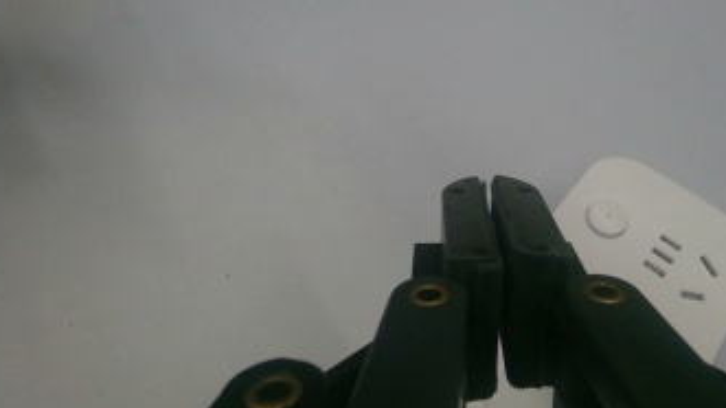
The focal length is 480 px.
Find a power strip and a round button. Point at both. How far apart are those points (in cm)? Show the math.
Power strip: pixel (648, 235), depth ≈ 16.8 cm
Round button: pixel (606, 216), depth ≈ 17.0 cm
Difference in the image plane ≈ 1.6 cm
Depth difference = 17.0 − 16.8 = 0.2 cm
Distance = √(difference in the image plane² + depth difference²) = √(1.6² + 0.2²) = 1.6 cm
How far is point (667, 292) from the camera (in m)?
0.157
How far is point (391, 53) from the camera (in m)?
0.259
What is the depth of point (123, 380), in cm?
16.8
